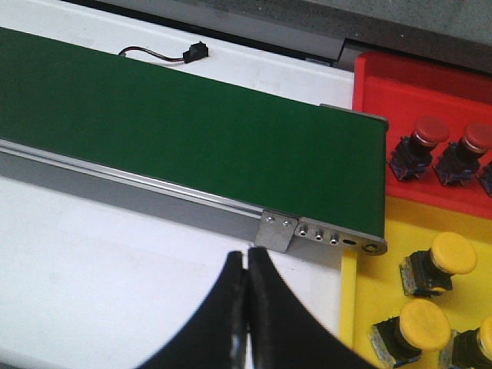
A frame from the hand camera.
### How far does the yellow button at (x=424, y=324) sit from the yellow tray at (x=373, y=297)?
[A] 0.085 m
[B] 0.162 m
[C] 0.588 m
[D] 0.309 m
[A]

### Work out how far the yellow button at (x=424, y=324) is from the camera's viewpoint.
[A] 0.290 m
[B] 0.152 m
[A]

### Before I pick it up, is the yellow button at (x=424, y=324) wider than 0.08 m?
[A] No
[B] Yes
[A]

